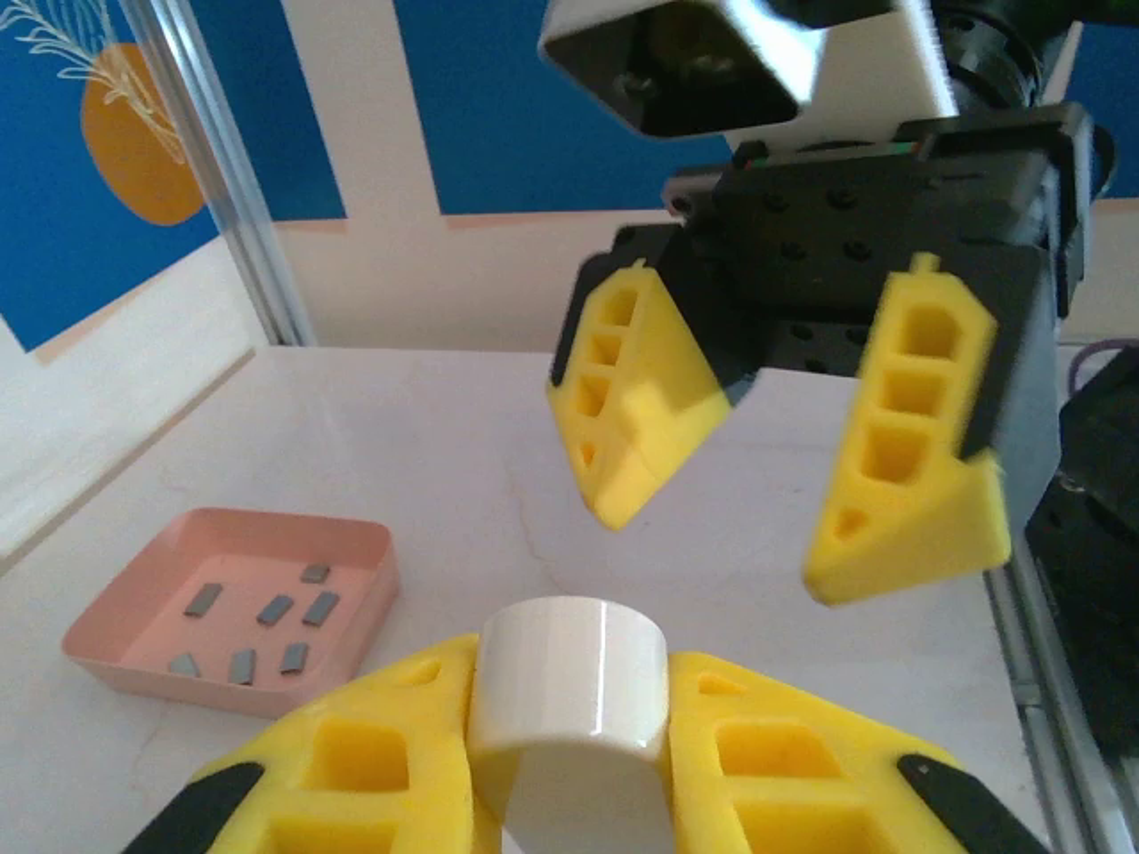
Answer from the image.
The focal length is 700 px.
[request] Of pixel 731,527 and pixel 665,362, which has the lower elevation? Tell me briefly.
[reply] Pixel 731,527 is lower.
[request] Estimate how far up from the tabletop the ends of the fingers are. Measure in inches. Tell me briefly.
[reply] I'd estimate 10.8 in.
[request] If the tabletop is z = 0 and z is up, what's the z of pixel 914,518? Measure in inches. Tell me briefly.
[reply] It's 10.4 in up.
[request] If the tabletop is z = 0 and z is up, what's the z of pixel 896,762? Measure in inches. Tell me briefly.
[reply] It's 11.5 in up.
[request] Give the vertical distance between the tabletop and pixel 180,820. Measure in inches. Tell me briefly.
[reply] Its height is 11.9 in.
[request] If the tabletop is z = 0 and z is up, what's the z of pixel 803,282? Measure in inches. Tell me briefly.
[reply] It's 10.7 in up.
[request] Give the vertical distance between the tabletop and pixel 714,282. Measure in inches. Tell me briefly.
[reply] Its height is 10.7 in.
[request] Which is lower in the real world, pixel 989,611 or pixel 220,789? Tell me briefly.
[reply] It's pixel 989,611.
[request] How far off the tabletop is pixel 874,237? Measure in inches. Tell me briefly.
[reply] Its height is 11.4 in.
